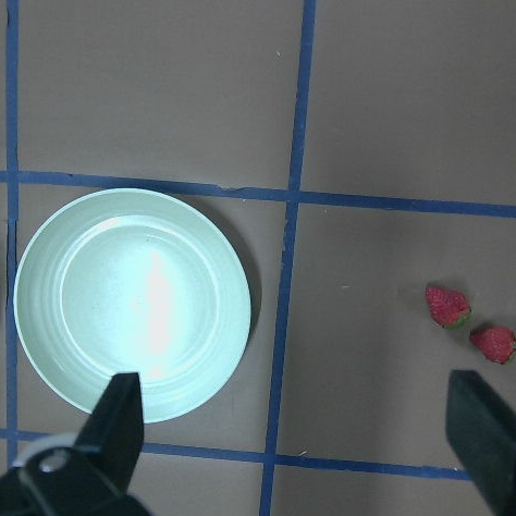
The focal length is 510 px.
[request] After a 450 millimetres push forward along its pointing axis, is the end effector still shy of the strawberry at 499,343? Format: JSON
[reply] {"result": false}
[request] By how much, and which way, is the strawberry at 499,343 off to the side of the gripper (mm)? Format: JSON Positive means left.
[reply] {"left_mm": -177}
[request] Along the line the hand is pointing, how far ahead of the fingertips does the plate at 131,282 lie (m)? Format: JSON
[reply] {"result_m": 0.269}
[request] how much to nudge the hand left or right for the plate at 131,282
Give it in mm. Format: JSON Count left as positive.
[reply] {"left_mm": 124}
